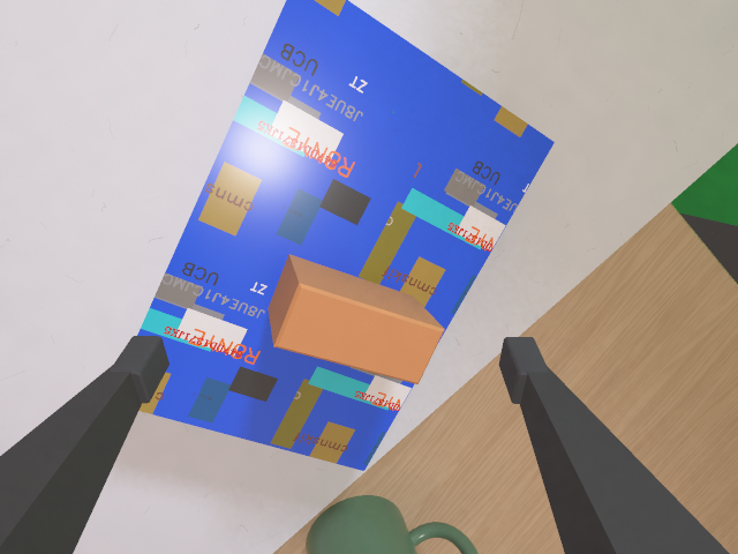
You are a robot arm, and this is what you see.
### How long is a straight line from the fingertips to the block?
about 6.6 centimetres

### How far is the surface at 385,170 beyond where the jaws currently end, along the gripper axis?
about 11.9 centimetres

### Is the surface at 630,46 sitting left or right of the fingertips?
right

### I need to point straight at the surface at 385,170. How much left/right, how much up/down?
right by 1.8 centimetres and up by 1.2 centimetres

